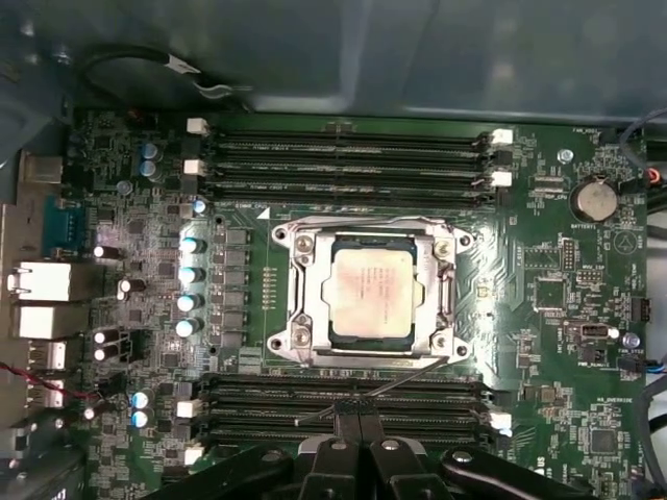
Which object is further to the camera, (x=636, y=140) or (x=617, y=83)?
(x=636, y=140)

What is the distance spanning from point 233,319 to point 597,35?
186mm

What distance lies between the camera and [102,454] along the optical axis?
0.207 m

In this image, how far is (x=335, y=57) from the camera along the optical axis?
0.536 ft

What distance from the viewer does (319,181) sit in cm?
21.0

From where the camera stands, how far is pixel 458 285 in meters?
0.211

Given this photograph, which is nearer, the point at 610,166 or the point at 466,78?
the point at 466,78

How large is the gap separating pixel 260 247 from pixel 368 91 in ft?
0.301

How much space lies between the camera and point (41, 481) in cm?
18.2

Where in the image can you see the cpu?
(372,289)

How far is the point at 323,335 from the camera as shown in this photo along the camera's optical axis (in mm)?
203

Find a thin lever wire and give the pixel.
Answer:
(419, 373)

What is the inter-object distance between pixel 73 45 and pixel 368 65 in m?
0.113

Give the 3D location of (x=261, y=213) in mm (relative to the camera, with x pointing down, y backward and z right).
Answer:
(-21, -212, -36)

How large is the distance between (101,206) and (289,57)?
0.125 metres

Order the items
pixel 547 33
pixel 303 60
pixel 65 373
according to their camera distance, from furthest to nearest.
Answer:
pixel 65 373
pixel 303 60
pixel 547 33

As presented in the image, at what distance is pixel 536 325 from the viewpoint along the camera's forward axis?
0.691ft

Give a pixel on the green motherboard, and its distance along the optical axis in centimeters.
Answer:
(552, 314), 21.1 centimeters

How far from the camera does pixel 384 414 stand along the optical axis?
0.205m

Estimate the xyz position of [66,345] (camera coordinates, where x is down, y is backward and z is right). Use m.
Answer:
(0.043, -0.194, -0.126)
